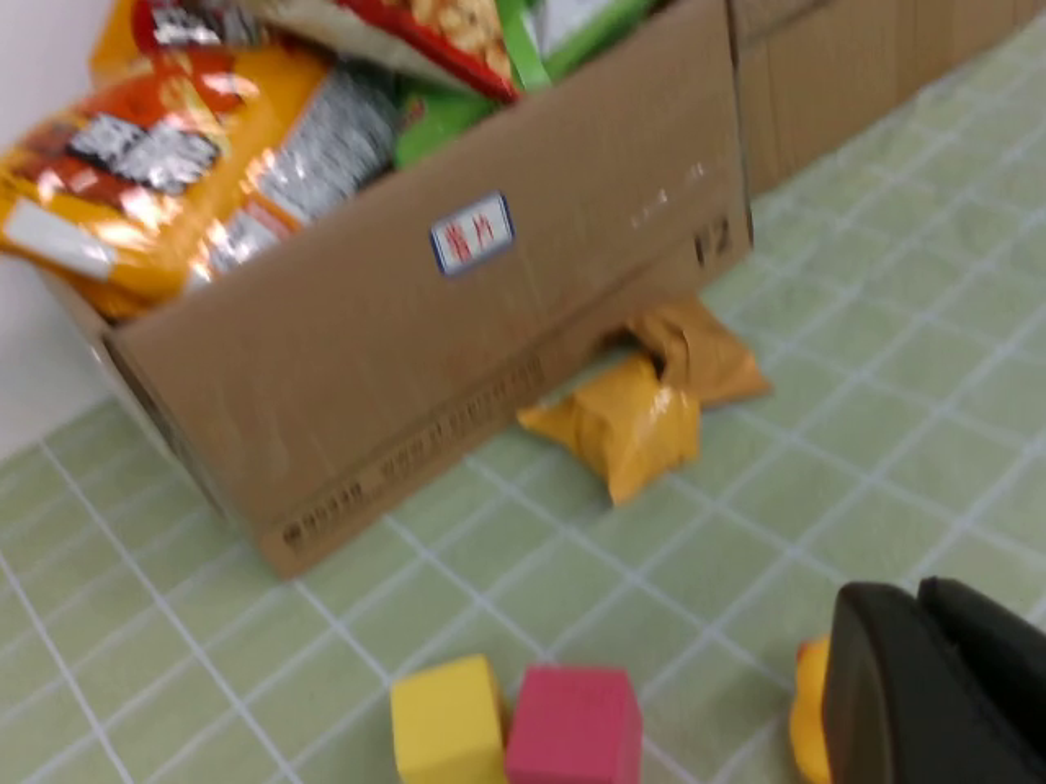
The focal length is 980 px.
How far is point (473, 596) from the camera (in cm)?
42.5
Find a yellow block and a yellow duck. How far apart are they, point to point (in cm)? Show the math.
Yellow block: pixel (448, 735), depth: about 33.5 cm
Yellow duck: pixel (811, 673), depth: about 32.5 cm
Gap in the image plane: about 12.2 cm
Depth gap = 33.5 - 32.5 = 1.0 cm
Straight-line distance = sqrt(gap in the image plane^2 + depth gap^2) = sqrt(12.2^2 + 1.0^2) = 12.2 cm
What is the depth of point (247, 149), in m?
0.402
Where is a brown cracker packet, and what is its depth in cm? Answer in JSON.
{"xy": [630, 425], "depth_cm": 43.9}
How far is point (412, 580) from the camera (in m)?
0.440
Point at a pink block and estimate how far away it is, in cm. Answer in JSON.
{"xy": [579, 719], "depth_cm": 32.8}
